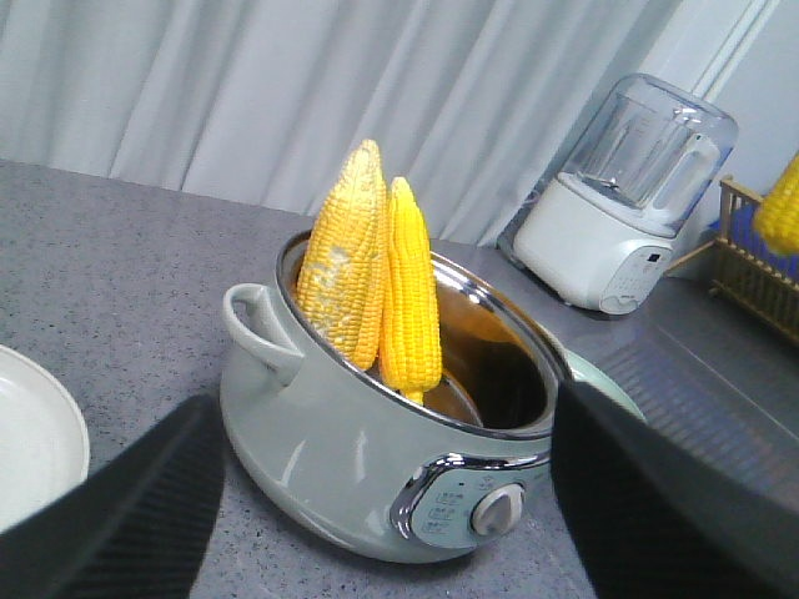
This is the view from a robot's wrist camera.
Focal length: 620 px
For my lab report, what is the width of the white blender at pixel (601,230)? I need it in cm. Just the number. 21.2
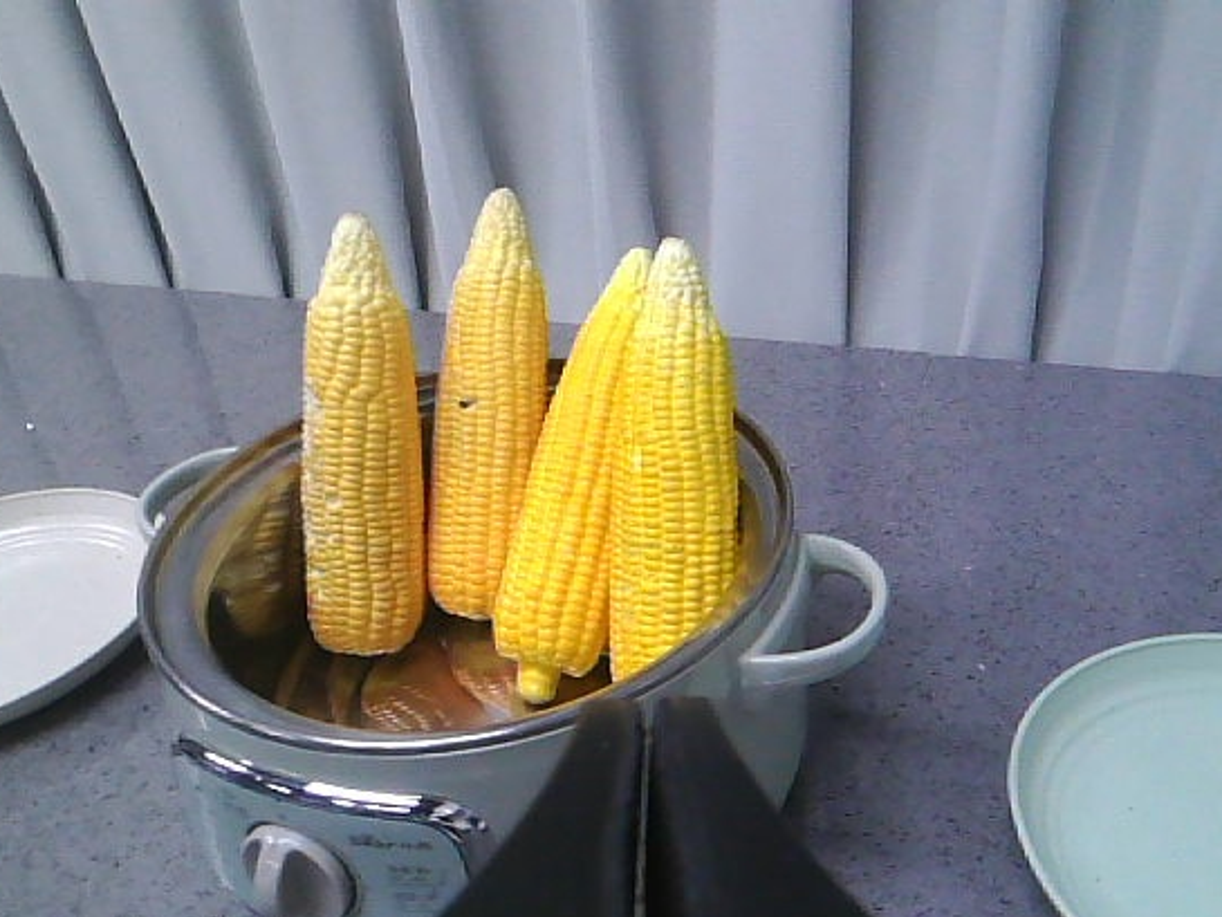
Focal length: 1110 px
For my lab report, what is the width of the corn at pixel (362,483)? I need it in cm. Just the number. 4.4
